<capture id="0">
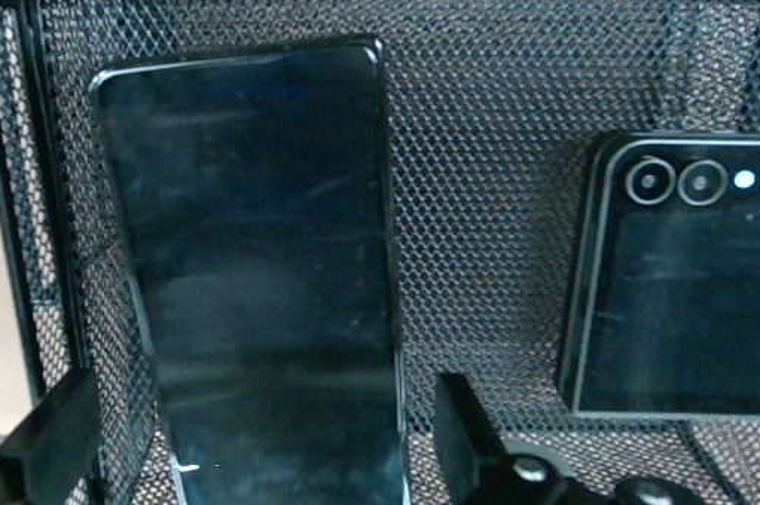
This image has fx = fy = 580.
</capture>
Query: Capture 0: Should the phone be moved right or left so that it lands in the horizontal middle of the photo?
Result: right
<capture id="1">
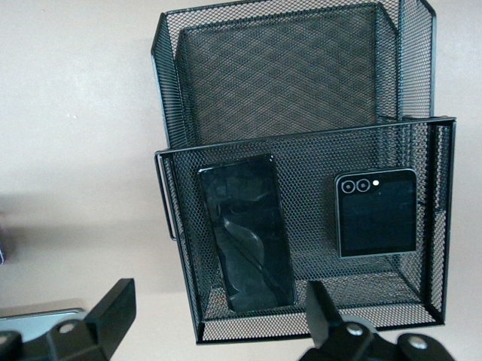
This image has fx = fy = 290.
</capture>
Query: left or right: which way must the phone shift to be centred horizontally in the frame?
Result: left
